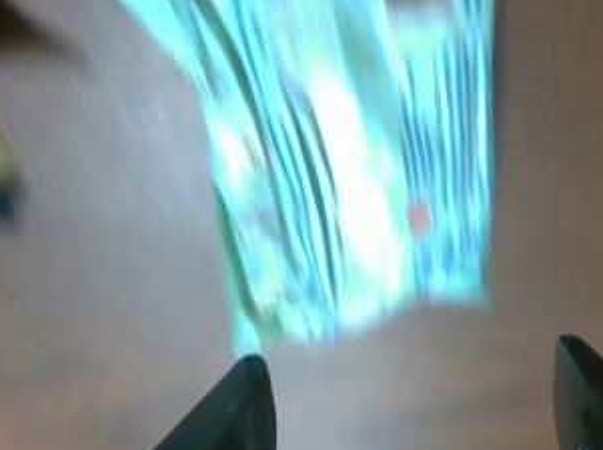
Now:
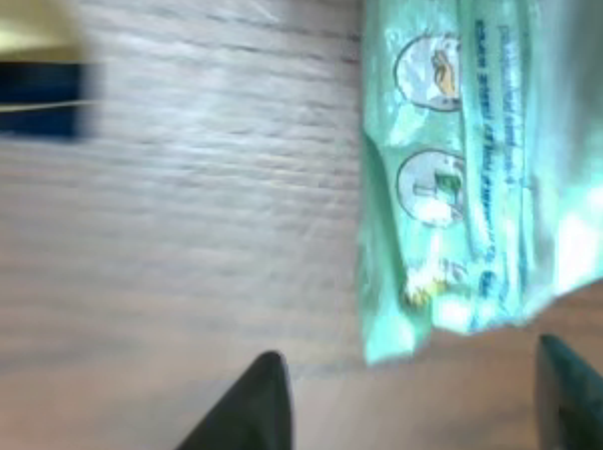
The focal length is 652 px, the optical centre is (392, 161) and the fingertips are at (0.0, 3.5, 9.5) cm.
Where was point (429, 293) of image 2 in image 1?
[270, 312]
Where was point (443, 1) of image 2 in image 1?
[243, 108]
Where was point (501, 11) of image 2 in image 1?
[280, 112]
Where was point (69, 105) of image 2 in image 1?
[6, 192]
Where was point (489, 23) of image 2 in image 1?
[272, 129]
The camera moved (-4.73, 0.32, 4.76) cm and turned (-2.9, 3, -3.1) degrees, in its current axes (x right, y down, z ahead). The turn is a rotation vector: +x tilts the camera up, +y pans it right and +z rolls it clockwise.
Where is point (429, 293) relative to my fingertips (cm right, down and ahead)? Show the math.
In image 1: (270, 312)
Lens distortion: small
Corrected for the turn = (270, 312) rotated by (2.9, -3, 3.1) degrees = (229, 271)
Shift in x = 229 - 429 = -200 px
Pixels from centre = 229 - 392 = -163 px
Depth = (focal length * move right - pixels from centre * move ahead) / shift = (652 * (-4.73) - (-163) * 4.76) / (-200) = (-3083.96 - (-775.88)) / (-200) = -2308.08 / (-200) = 11.5 cm
Right of the camera = (x - centre x) * depth / focal length = (429 - 392) * 11.5 / 652 = 0.7 cm
Down from the camera = (y - centre y) * depth / focal length = (293 - 161) * 11.5 / 652 = 2.3 cm
Offset = (right, down, depth) - fingertips = (0.7, 2.3, 11.5) - (0.0, 3.5, 9.5) = (0.7, -1.2, 2.0) cm
If I closed now, would that point be between the fingertips? no
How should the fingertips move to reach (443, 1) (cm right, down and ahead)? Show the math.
In image 1: (243, 108)
Lens distortion: small
Corrected for the turn = (243, 108) rotated by (2.9, -3, 3.1) degrees = (210, 65)
Shift in x = 210 - 443 = -233 px
Pixels from centre = 210 - 392 = -182 px
Depth = (focal length * move right - pixels from centre * move ahead) / shift = (652 * (-4.73) - (-182) * 4.76) / (-233) = (-3083.96 - (-866.32)) / (-233) = -2217.64 / (-233) = 9.5 cm
Right of the camera = (x - centre x) * depth / focal length = (443 - 392) * 9.5 / 652 = 0.7 cm
Down from the camera = (y - centre y) * depth / focal length = (1 - 161) * 9.5 / 652 = -2.3 cm
Offset = (right, down, depth) - fingertips = (0.7, -2.3, 9.5) - (0.0, 3.5, 9.5) = (0.7, -5.8, 0.0) cm
If I closed now, would that point be between the fingertips? no
